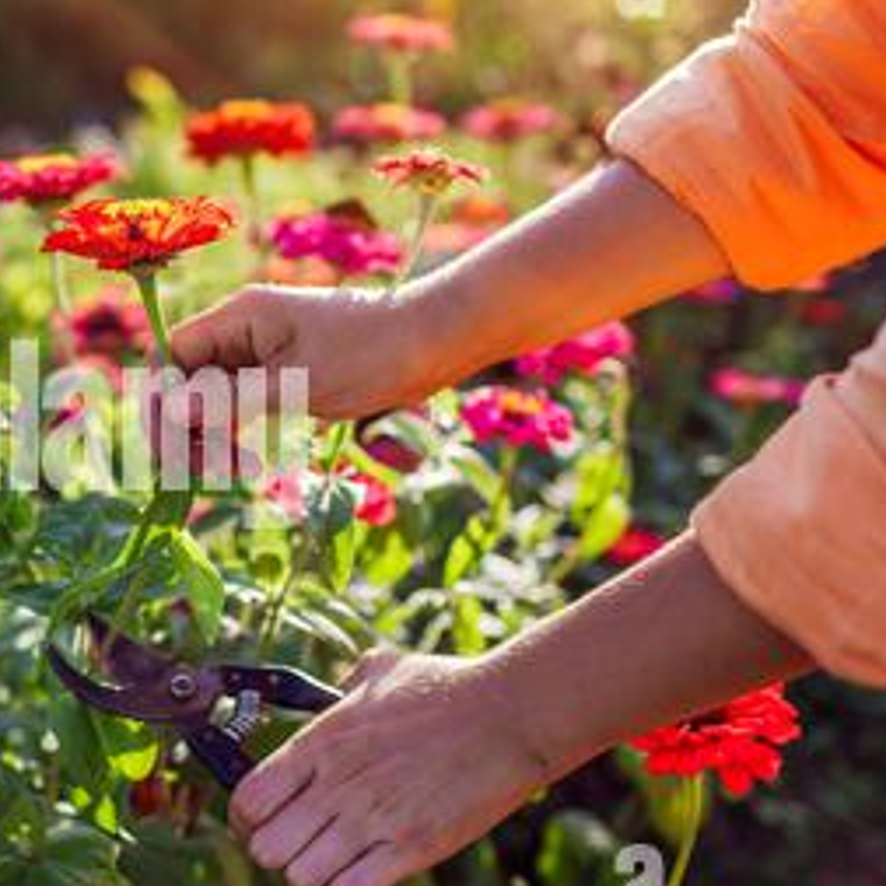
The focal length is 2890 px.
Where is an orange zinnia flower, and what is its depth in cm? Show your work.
Pixel: (138, 229)
Endpoints: (43, 243), (232, 222)
Span in pixels = sqrt((232 - 43)^2 + (243 - 222)^2) = 190 px
Physical span: about 8.2 cm
Depth = focal length * physical span / span in pixels = 2890 * 8.2 / 190 = 124.7 cm
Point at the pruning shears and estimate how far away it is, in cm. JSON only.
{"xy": [204, 712], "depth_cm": 127.8}
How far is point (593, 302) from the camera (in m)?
1.290
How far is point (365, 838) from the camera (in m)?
1.117
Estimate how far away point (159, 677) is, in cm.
130.5
